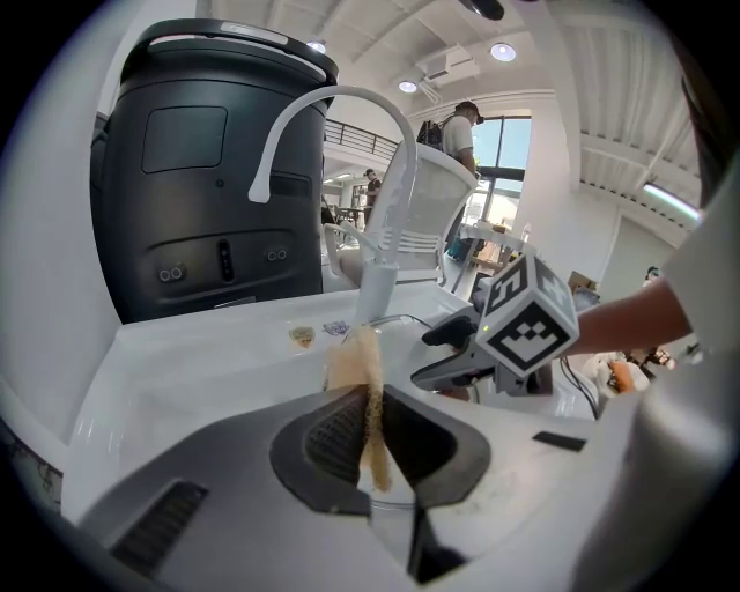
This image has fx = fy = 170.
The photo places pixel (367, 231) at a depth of 62.0 cm.
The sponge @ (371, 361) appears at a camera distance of 10.0 cm.
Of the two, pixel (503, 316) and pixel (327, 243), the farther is pixel (327, 243).
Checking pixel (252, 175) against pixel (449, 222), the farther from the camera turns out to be pixel (449, 222).
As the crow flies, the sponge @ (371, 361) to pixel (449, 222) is 84.9 cm.
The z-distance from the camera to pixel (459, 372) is 16.3 cm.
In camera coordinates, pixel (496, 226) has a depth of 149.0 cm.
